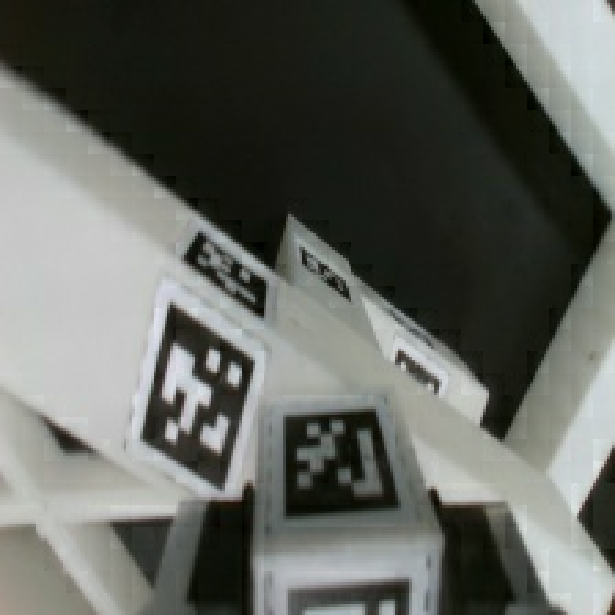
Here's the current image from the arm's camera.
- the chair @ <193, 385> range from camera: 96 millimetres
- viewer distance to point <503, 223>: 199 millimetres
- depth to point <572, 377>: 192 millimetres
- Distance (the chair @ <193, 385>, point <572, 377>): 170 millimetres
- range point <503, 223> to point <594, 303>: 44 millimetres
